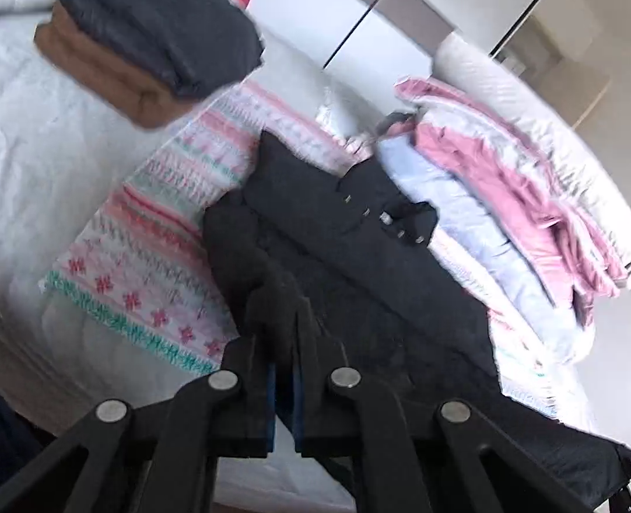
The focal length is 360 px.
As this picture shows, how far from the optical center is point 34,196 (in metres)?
0.261

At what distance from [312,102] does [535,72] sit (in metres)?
2.557

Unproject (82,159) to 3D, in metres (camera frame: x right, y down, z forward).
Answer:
(-0.256, -0.104, 0.326)

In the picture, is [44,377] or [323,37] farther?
[323,37]

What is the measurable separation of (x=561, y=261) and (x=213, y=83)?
0.989 meters

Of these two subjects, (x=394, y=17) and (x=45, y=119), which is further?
(x=394, y=17)

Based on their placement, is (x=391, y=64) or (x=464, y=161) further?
(x=391, y=64)

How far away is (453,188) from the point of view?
33.65 inches

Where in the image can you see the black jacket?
[354,254]

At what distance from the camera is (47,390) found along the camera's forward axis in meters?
0.242

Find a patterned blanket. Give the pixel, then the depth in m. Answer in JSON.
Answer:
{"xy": [156, 260], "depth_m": 0.319}

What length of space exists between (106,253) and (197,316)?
0.335ft

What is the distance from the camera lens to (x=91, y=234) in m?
0.283

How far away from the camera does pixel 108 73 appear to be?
1.246 feet

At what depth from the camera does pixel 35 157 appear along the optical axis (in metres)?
0.281

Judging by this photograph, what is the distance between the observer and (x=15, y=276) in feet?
0.729

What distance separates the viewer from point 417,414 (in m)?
0.079

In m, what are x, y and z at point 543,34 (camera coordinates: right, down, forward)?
(1.943, -1.728, 2.086)

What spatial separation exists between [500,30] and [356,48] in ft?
3.645
